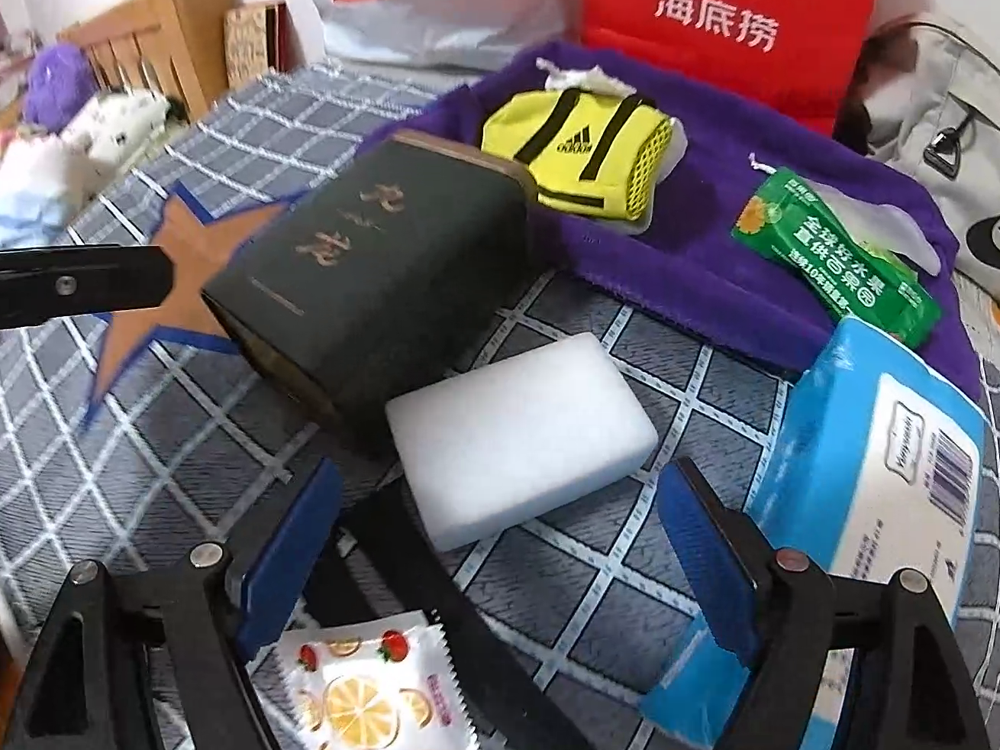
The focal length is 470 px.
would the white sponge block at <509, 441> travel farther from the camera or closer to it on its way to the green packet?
Farther.
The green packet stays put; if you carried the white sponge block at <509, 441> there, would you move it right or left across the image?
Right.
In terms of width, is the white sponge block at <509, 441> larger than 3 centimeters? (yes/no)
Yes.
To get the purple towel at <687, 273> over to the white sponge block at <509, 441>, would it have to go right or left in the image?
Left.
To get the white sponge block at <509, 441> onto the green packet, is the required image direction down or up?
Up.
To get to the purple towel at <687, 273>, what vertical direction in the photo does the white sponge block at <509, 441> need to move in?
Up.
